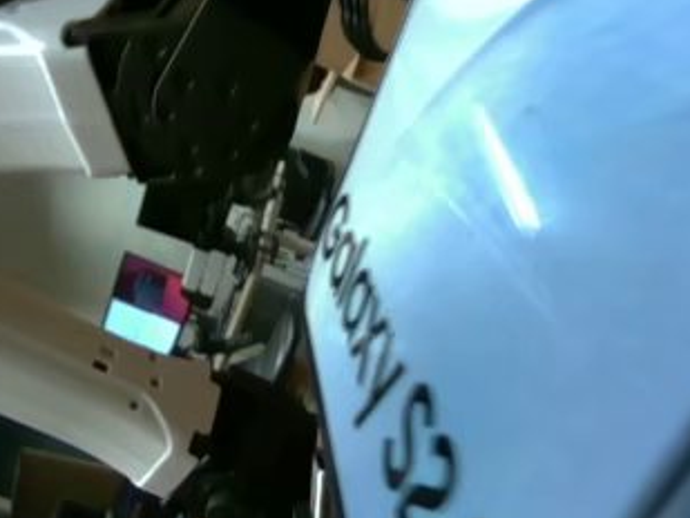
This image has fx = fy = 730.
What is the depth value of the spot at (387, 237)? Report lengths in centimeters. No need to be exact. 8 cm.
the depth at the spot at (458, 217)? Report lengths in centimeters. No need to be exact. 6 cm.
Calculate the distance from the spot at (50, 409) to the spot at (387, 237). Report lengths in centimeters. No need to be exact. 34 cm.
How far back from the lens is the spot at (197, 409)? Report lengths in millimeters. 393 mm.
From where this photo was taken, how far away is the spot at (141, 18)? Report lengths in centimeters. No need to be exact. 24 cm.
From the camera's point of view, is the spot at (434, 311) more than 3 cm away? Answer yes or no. Yes.
